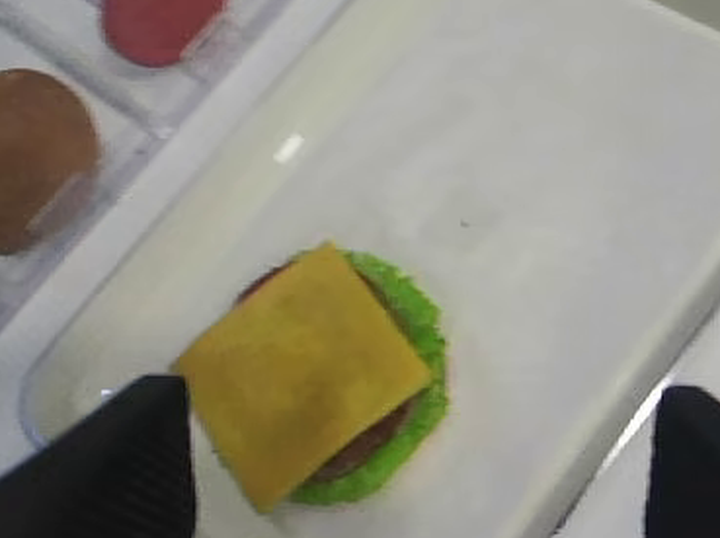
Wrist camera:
Let me know whether point <120, 252> is farther from the camera than 0.8 meters.

no

Estimate the camera's range to point <283, 513>. Reply in plain English.

From the look of it, point <283, 513> is 0.442 meters from the camera.

Given 1.2 meters, is point <254, 201> nearer the camera than that?

yes

Quick one: depth of point <86, 209>? Reply in plain English.

The range from the camera to point <86, 209> is 0.536 meters.

I need to know which of point <145, 119> and point <30, 490> is farther from the camera. Reply in plain English.

Looking at point <145, 119> and point <30, 490>, the one further back is point <145, 119>.

How distant is point <254, 201> from point <30, 490>? Reply in plain English.

Taking depth into account, point <30, 490> and point <254, 201> are 0.420 meters apart.

Report the depth value at point <451, 246>. Reply in plain English.

The estimated depth of point <451, 246> from the camera is 0.462 meters.

